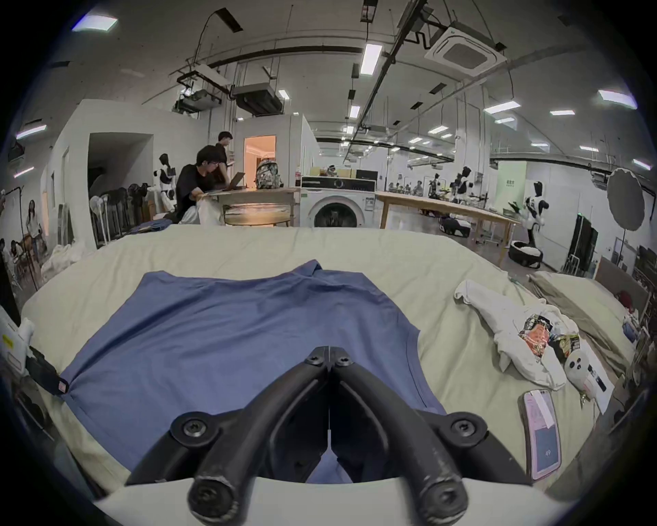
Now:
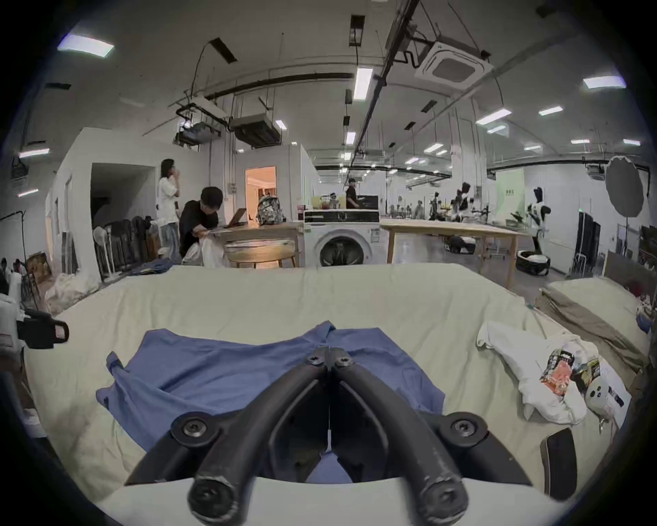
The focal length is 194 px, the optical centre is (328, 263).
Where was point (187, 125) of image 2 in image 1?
[187, 93]
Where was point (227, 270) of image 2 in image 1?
[223, 227]
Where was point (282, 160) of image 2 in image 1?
[283, 130]
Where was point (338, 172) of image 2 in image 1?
[339, 145]
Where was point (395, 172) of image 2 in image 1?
[398, 150]
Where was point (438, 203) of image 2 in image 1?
[437, 185]
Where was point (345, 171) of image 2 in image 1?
[346, 144]
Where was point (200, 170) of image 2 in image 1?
[198, 137]
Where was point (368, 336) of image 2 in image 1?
[352, 278]
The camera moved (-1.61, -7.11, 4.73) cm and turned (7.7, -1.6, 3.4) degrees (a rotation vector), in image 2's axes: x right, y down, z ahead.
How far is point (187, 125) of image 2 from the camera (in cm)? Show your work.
Same point in image 1: (187, 93)
Lens distortion: too large to triangulate
Estimated depth ≈ 365.4 cm
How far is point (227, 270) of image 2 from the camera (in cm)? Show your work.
Same point in image 1: (223, 227)
Lens distortion: too large to triangulate
Estimated depth ≈ 96.6 cm
